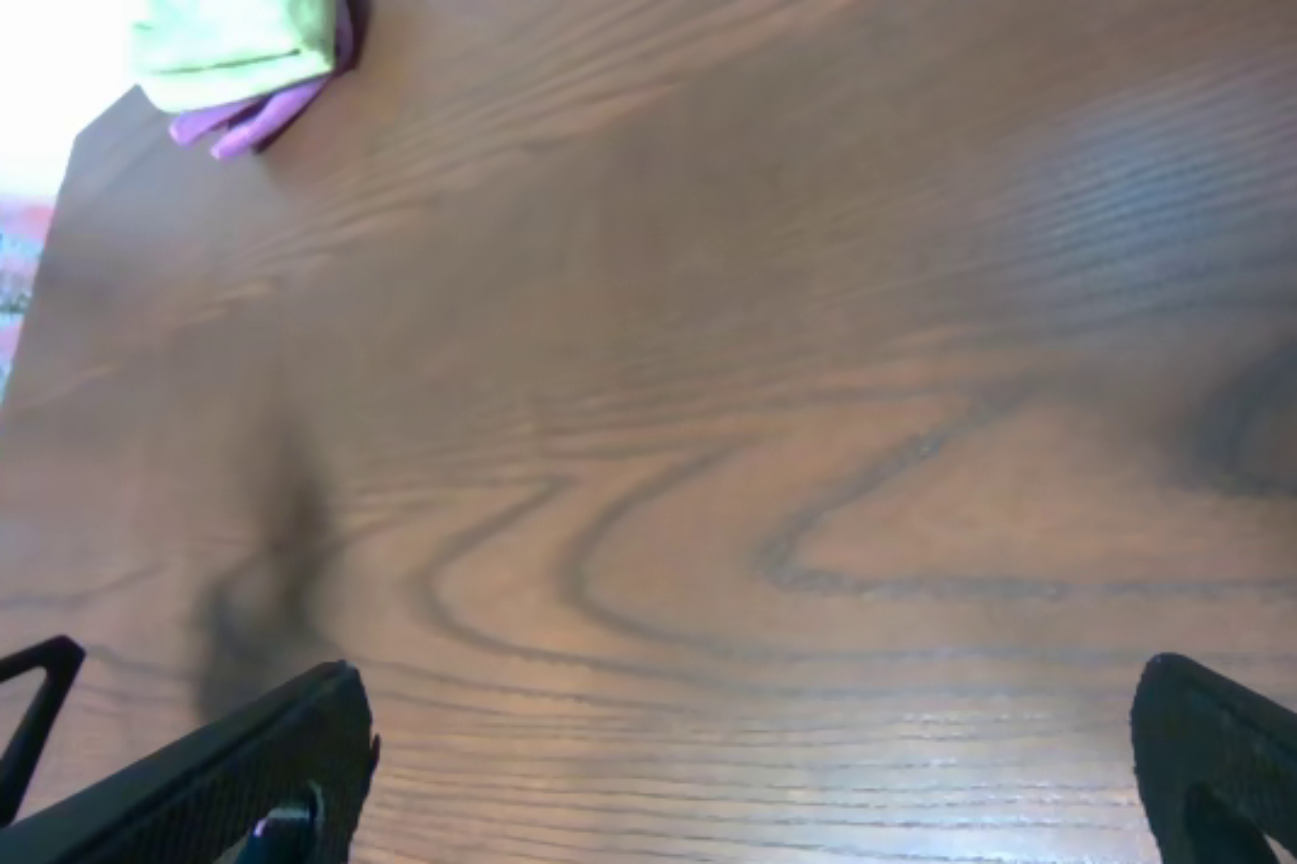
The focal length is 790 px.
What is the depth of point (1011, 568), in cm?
23.5
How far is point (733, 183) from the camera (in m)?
0.331
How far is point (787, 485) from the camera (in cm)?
28.3
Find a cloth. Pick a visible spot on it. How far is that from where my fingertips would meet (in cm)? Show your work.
Where the fingertips would meet: pixel (736, 724), depth ≈ 9.5 cm
Cloth: pixel (217, 49), depth ≈ 51.8 cm
Forward = object depth - fingertip depth = 51.8 - 9.5 = 42.3 cm
Right of the fingertips ≈ -34.5 cm
Down from the fingertips ≈ -29.0 cm
Straight-line distance = √(forward² + right² + down²) = √(42.3² + (-34.5)² + (-29.0)²) = 61.8 cm
